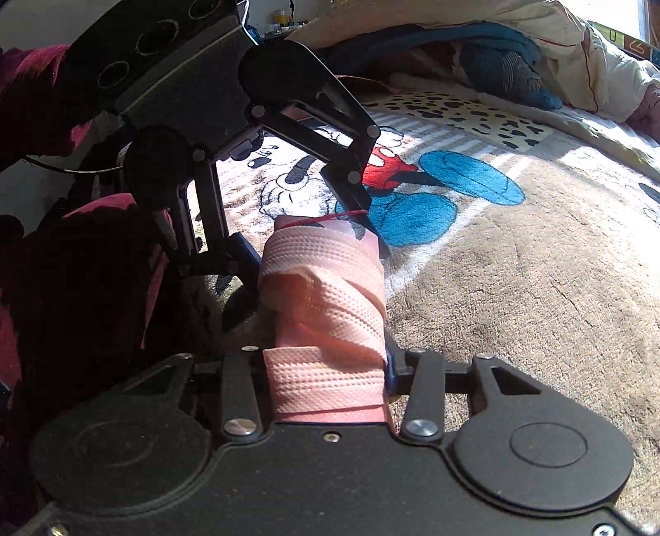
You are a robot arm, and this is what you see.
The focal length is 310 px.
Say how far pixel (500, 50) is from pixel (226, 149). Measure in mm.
~647 millimetres

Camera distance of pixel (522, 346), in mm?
~132 millimetres

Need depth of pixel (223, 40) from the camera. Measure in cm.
~11.5 centimetres

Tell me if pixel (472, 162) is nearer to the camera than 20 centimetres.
No

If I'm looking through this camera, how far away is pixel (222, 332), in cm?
~16.7 centimetres

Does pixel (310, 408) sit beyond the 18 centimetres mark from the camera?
No

